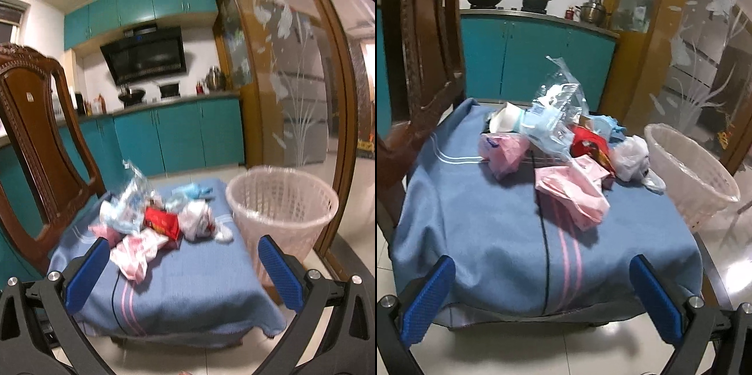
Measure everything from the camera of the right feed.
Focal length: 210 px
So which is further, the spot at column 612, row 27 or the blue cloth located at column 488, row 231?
The spot at column 612, row 27
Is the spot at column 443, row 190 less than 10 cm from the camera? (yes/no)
No
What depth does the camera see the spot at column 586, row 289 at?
23.1 cm
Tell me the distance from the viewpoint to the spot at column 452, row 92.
32.2 cm
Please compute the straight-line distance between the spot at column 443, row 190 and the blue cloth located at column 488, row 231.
9.4 cm
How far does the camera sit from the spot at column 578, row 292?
23.0 cm
